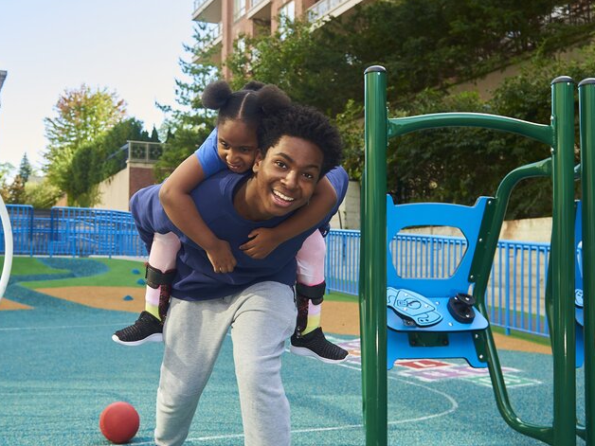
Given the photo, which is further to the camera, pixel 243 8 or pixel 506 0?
pixel 243 8

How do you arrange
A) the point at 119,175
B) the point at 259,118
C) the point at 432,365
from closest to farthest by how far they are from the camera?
the point at 259,118
the point at 432,365
the point at 119,175

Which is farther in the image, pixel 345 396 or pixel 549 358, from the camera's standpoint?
pixel 549 358

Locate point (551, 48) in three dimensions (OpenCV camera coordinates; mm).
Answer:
(5830, -4025, 16151)

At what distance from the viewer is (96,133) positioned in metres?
46.7

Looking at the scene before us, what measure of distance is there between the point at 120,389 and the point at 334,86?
1713 cm

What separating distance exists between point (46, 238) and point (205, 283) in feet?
58.5

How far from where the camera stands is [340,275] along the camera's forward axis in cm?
1393

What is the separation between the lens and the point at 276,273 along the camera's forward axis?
249cm

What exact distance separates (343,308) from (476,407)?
6.77m

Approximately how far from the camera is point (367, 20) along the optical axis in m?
20.7

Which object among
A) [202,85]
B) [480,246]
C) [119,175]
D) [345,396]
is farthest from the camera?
[119,175]

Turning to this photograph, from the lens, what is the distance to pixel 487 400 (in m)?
4.90

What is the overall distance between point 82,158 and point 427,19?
30160mm

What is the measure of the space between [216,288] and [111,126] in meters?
47.4

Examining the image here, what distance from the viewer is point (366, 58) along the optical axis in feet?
67.6

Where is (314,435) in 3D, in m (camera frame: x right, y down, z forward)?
(0.09, 1.19, 3.73)

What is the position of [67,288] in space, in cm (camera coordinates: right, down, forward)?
(-440, 125, 1232)

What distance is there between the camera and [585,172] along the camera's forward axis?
3545 mm

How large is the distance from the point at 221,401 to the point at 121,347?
10.0ft

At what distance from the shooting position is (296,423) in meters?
3.98

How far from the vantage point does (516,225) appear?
11882 millimetres

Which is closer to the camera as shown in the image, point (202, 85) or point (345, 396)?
point (345, 396)
